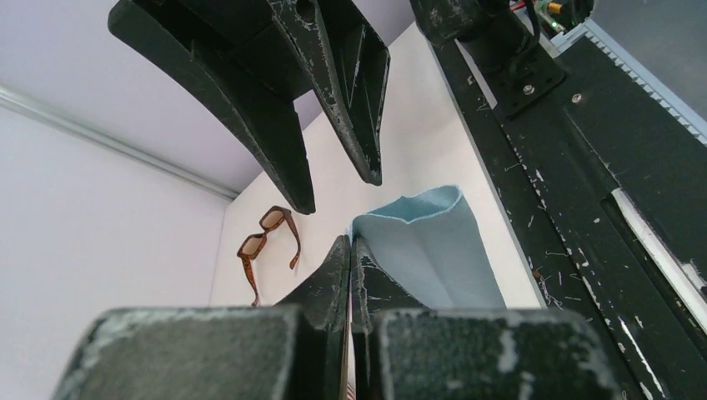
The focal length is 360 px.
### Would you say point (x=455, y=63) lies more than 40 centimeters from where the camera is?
Yes.

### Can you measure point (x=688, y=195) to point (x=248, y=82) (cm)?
Approx. 31.1 centimeters.

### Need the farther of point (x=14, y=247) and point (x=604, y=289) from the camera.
Point (x=14, y=247).

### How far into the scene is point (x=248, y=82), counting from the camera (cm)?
Approx. 18.6 centimeters.

